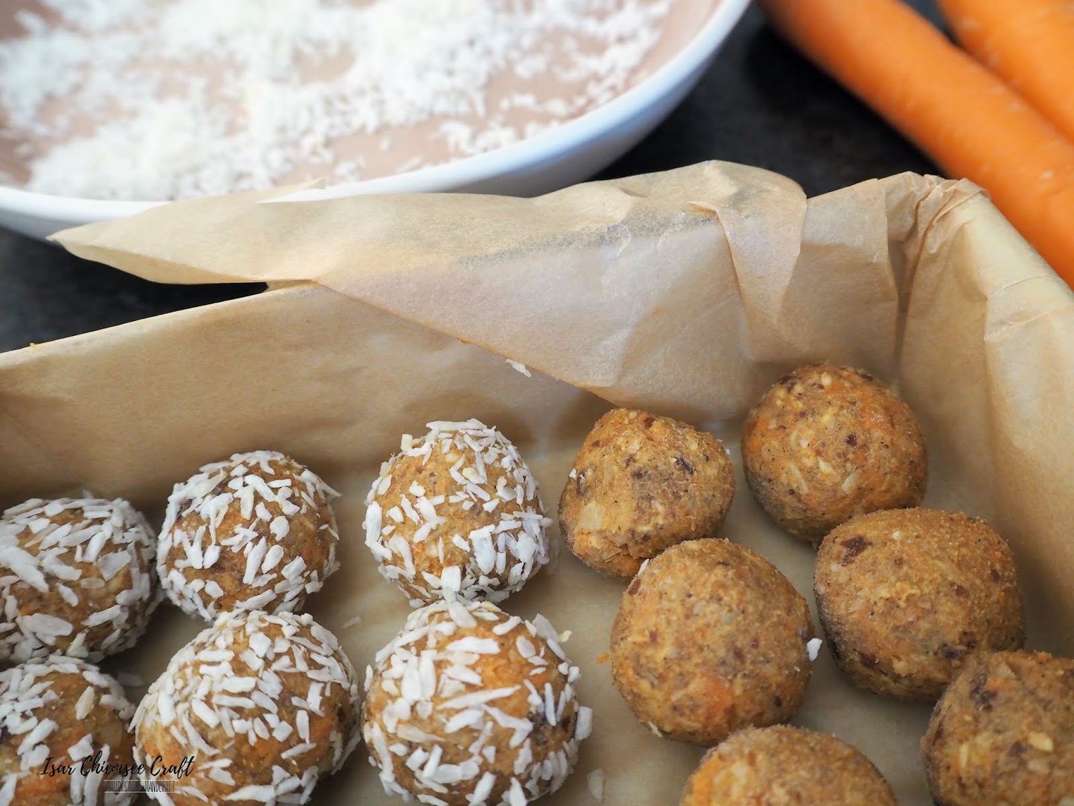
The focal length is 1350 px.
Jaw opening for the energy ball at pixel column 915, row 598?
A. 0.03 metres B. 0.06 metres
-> A.
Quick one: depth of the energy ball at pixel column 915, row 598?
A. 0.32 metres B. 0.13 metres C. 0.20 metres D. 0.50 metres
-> C.
